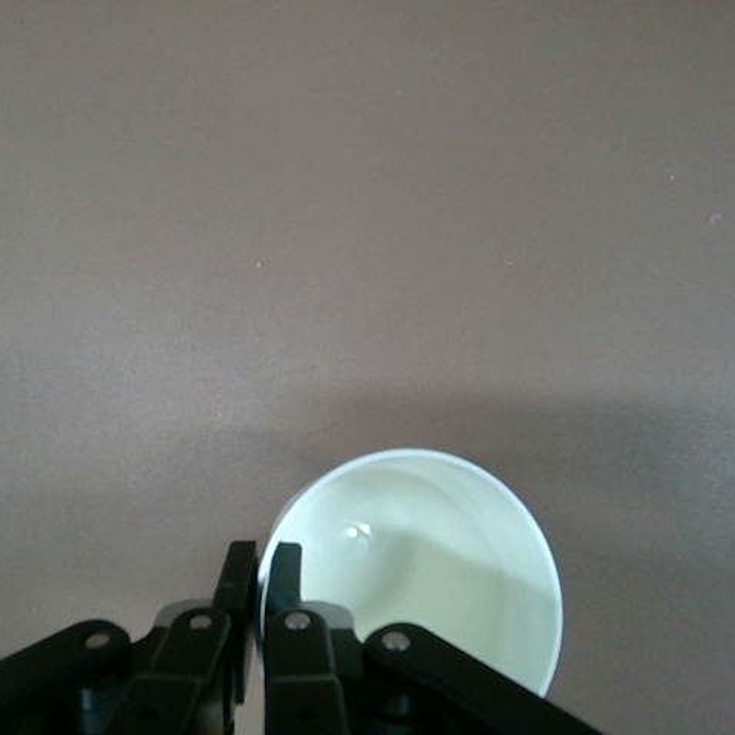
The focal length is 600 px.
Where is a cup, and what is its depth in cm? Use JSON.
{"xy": [409, 535], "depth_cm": 19.9}
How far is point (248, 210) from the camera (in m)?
0.244
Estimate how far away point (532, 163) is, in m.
0.234
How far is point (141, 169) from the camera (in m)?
0.250
